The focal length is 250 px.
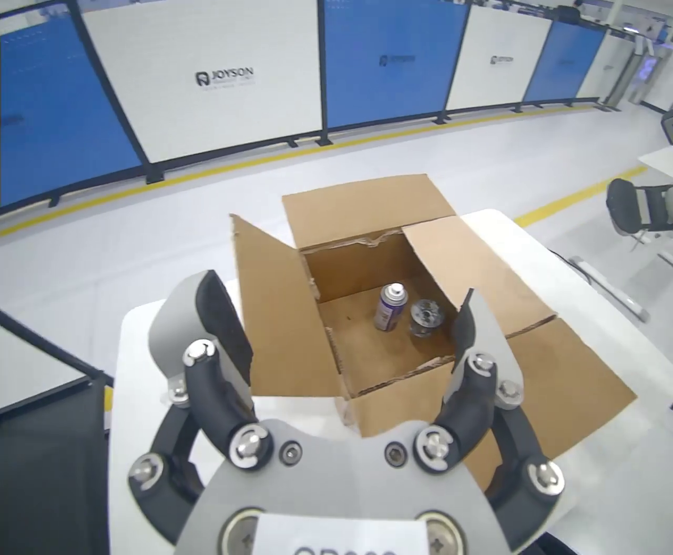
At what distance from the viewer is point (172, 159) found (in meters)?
1.912

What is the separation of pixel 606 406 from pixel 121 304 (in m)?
1.727

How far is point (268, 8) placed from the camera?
152.3cm

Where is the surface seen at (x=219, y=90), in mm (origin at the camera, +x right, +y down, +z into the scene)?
(-860, -1344, 1720)

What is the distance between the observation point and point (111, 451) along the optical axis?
0.354 meters

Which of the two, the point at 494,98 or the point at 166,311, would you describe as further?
the point at 494,98

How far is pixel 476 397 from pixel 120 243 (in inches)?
80.17

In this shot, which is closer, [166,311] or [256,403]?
[166,311]

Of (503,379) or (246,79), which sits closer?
(503,379)

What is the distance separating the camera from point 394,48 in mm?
2006

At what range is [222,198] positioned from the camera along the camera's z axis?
177.8cm

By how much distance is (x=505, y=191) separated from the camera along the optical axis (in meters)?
1.847

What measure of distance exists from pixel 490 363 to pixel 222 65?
2.310m

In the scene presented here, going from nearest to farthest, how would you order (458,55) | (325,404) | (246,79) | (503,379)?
(503,379)
(325,404)
(246,79)
(458,55)

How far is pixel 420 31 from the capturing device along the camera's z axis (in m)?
1.982

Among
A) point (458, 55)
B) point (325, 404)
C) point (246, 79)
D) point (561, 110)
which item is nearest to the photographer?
point (325, 404)

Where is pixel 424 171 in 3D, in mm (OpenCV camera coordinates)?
(670, -847, 1976)

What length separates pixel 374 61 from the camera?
2026mm

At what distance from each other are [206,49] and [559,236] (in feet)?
8.520

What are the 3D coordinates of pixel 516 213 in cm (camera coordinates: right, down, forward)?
(121.3, -44.8, 168.9)

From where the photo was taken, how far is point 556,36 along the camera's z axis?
238.8 cm

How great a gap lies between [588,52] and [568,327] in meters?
4.653

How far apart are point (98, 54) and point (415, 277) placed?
2.223m
